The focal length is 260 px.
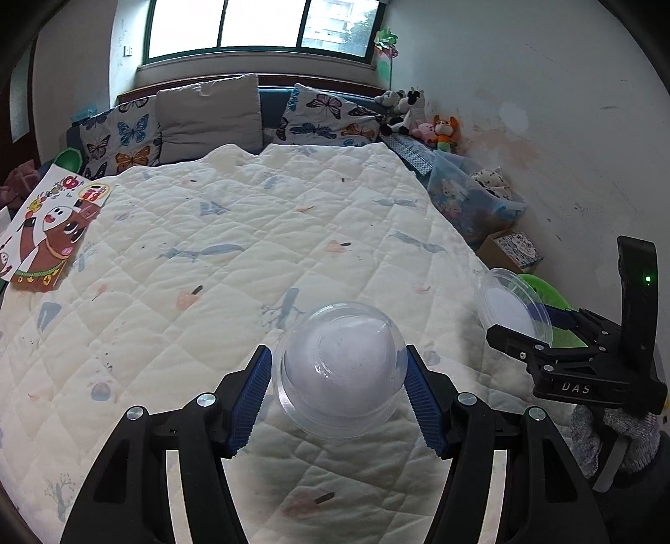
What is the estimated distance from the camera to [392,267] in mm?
306

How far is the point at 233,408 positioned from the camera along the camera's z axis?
7.3cm

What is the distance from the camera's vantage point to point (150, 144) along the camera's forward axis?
1006 mm

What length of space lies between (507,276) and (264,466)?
10.88 inches

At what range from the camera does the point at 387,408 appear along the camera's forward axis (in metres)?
0.121

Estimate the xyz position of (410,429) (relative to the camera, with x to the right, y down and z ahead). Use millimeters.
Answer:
(62, 118, 180)

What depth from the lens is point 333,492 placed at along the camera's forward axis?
0.139 m

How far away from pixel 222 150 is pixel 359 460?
53.4 cm

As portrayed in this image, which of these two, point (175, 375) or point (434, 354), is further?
point (434, 354)

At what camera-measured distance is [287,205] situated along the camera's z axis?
357 mm

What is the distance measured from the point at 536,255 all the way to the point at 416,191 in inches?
31.24

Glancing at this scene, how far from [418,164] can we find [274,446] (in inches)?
55.02

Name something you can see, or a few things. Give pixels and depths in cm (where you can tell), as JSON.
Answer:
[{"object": "clear dome lid", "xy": [339, 372]}, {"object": "bed", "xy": [251, 234], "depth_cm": 30.0}]

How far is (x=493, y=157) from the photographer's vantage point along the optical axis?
1.002 metres

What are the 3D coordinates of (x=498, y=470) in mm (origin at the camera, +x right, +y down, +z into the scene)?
(151, 171, 154)

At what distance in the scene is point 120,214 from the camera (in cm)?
28.7

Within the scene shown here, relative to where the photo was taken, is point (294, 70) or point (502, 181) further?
point (294, 70)

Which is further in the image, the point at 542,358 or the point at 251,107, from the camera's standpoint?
the point at 251,107
